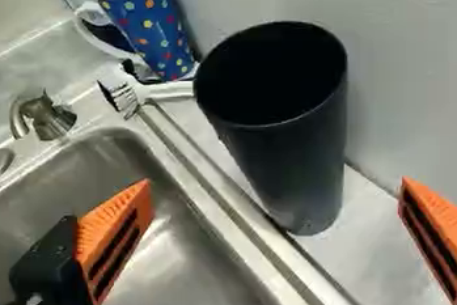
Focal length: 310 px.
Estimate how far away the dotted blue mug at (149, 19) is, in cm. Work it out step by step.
Real size: about 7.4 cm
Edges: (128, 37), (175, 0)
Apparent size = sqrt((175 - 128)^2 + (37 - 0)^2) = 60 px
Depth = focal length * real size / apparent size = 310 * 7.4 / 60 = 38.2 cm
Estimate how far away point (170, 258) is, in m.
0.49
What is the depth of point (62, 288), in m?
0.11
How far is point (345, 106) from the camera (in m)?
0.18
